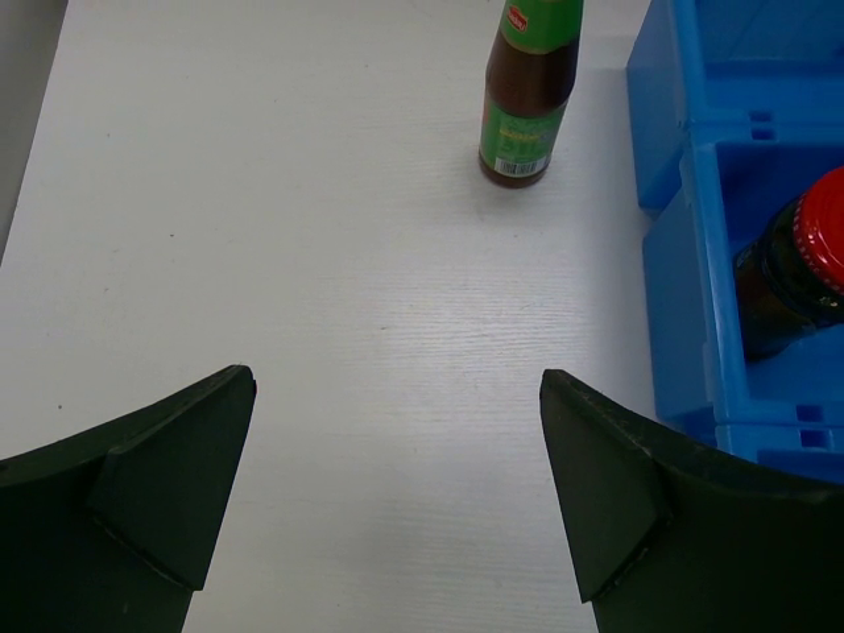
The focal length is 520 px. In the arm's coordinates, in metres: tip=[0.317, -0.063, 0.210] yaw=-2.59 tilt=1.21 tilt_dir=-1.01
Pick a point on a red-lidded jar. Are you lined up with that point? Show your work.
Red-lidded jar: at (789, 273)
Where the gripper would land, going straight down: (417, 444)
Error right in the image ≈ 0.174 m
Error up in the image ≈ 0.063 m
Image right, in the arm's axes = (cos(yaw), sin(yaw)) = (cos(-2.59), sin(-2.59)) = (-0.852, -0.524)
Image up, in the arm's axes = (-sin(yaw), cos(yaw)) = (0.524, -0.852)
Move = error right · image right + error up · image up = 0.174 · (-0.852, -0.524) + 0.063 · (0.524, -0.852) = (-0.115, -0.145) m
Goal = tip + move = (0.317, -0.063) + (-0.115, -0.145) = (0.202, -0.208) m
Length of the move = √((-0.115)² + (-0.145)²) = 0.185 m
Lined up (within 0.02 m)? 0.185 ≥ 0.02, so no
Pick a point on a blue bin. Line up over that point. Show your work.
Blue bin: at (740, 128)
Where the gripper would land, going straight down: (417, 444)
Error right in the image ≈ 0.171 m
Error up in the image ≈ 0.146 m
Image right, in the arm's axes = (cos(yaw), sin(yaw)) = (cos(-2.59), sin(-2.59)) = (-0.852, -0.524)
Image up, in the arm's axes = (-sin(yaw), cos(yaw)) = (0.524, -0.852)
Move = error right · image right + error up · image up = 0.171 · (-0.852, -0.524) + 0.146 · (0.524, -0.852) = (-0.069, -0.214) m
Goal = tip + move = (0.317, -0.063) + (-0.069, -0.214) = (0.248, -0.277) m
Length of the move = √((-0.069)² + (-0.214)²) = 0.225 m
Lined up already (within 0.02 m)? 0.225 ≥ 0.02, so no
